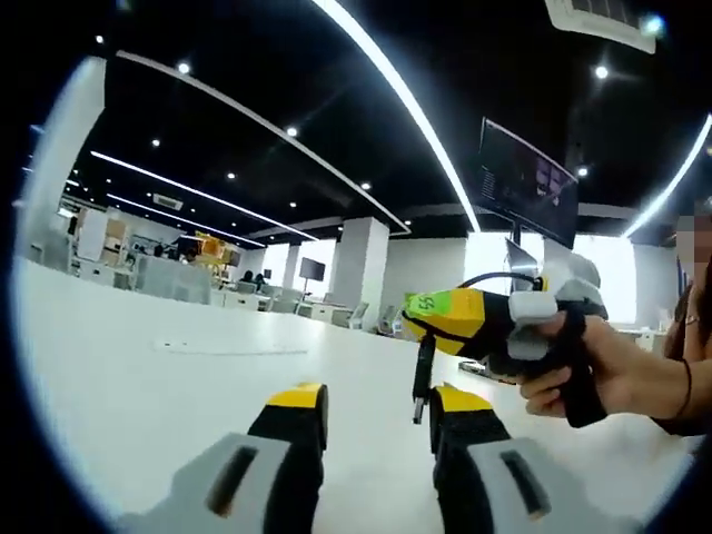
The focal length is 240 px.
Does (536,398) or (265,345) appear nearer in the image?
(536,398)

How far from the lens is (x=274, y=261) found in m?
6.271

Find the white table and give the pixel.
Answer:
(145, 378)

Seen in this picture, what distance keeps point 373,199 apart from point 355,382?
3.912 metres

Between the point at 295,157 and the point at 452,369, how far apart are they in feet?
11.991

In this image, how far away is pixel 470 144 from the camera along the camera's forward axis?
7.981 ft

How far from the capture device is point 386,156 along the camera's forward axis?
3.085m

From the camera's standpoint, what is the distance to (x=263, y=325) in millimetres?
636

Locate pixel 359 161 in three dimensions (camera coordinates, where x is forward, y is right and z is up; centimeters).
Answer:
(329.5, -21.5, 170.4)

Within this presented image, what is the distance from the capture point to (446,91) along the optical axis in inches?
69.38

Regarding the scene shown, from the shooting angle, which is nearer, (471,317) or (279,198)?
(471,317)

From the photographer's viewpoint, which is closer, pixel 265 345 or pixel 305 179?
pixel 265 345

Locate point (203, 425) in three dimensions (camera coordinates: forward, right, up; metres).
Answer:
(0.112, -0.129, -0.115)

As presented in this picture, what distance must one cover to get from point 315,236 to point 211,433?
634.5cm

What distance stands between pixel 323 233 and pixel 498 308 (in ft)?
20.448

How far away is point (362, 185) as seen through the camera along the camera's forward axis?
142.70 inches

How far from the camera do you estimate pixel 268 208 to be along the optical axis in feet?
16.849

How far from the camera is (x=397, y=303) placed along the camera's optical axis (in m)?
5.351
